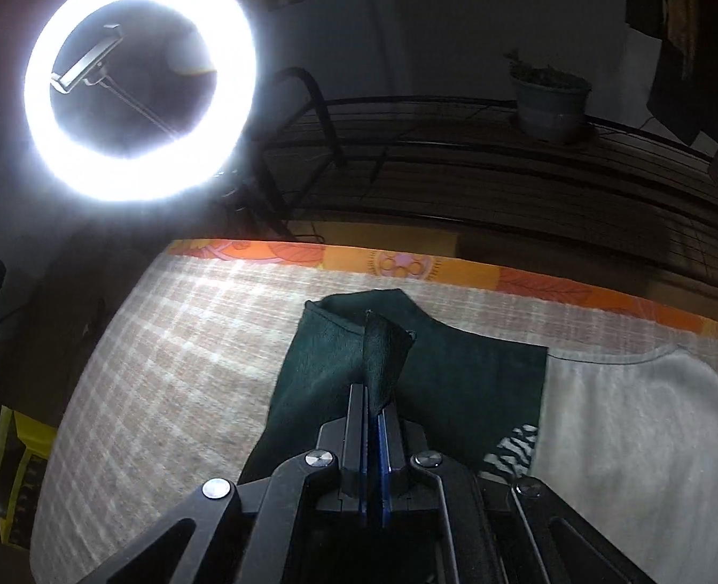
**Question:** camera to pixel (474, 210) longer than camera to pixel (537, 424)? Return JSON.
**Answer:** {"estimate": true}

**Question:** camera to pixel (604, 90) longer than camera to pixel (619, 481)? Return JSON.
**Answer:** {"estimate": true}

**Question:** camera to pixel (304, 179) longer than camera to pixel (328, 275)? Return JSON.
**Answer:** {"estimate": true}

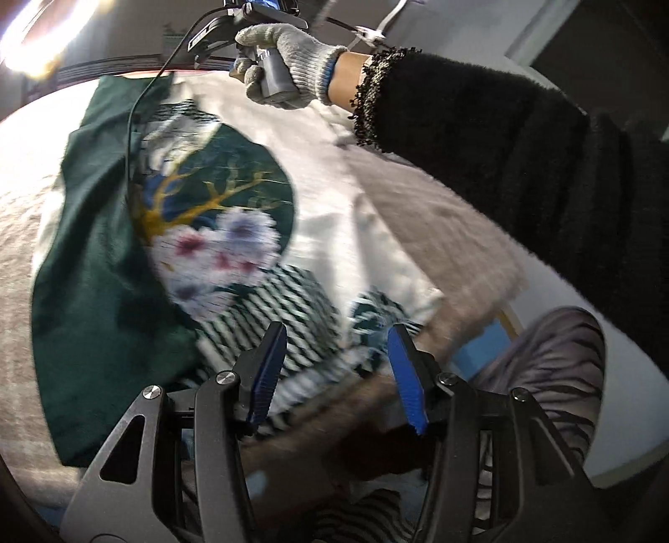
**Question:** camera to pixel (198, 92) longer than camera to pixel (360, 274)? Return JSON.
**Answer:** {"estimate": true}

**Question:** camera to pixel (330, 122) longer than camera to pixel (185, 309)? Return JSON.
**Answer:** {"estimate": true}

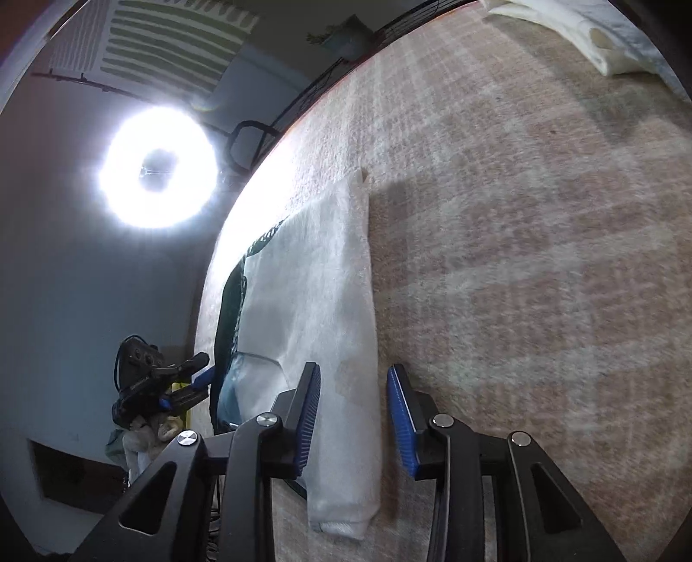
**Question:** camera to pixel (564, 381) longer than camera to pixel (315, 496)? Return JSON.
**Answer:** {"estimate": false}

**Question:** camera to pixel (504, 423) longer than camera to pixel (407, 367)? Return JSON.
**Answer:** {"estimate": false}

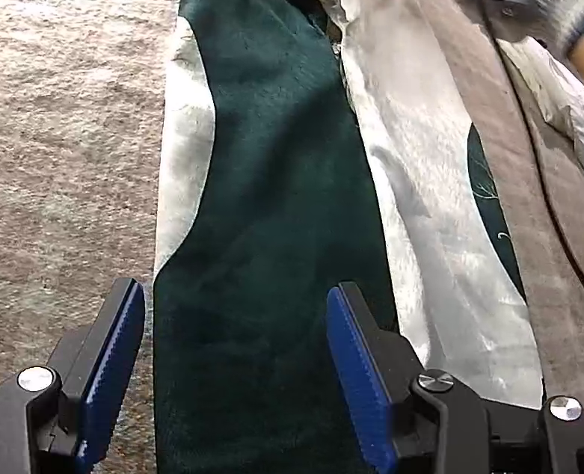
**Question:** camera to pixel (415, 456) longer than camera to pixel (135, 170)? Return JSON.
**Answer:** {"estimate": false}

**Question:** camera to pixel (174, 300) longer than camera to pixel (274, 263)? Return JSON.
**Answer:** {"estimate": false}

